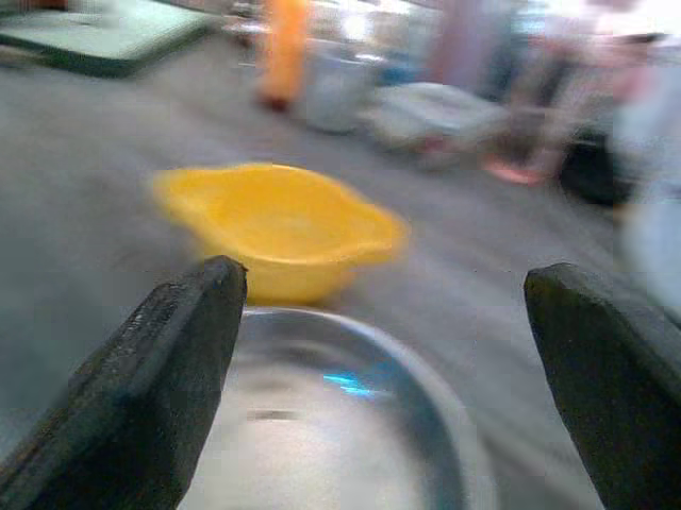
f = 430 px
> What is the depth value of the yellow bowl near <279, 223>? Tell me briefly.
The yellow bowl near <279, 223> sits 29.6 cm from the camera.
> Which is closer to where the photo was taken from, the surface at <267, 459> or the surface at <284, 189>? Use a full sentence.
Of the surface at <267, 459> and the surface at <284, 189>, nearest the camera position is the surface at <267, 459>.
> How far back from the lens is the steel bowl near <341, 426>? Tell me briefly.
The steel bowl near <341, 426> sits 18.7 cm from the camera.
